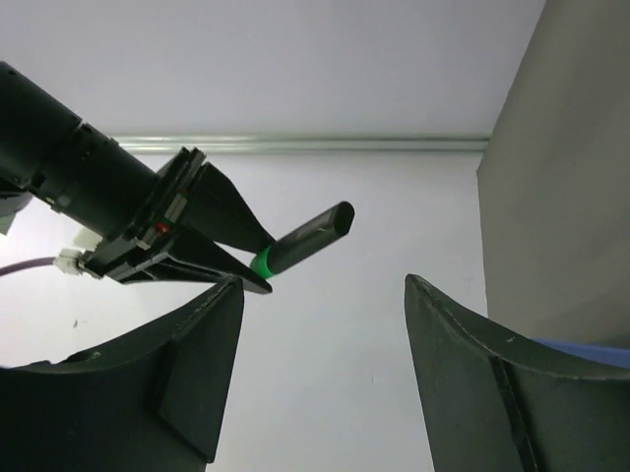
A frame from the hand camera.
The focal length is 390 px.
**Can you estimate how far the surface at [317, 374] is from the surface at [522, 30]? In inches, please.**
approx. 22 in

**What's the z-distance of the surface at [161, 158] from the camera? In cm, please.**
approx. 78 cm

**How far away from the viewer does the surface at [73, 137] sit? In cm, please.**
approx. 23 cm

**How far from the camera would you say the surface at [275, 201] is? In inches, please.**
approx. 29 in

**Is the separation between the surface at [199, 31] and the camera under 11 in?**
nope

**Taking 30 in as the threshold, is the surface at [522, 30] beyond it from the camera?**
nope

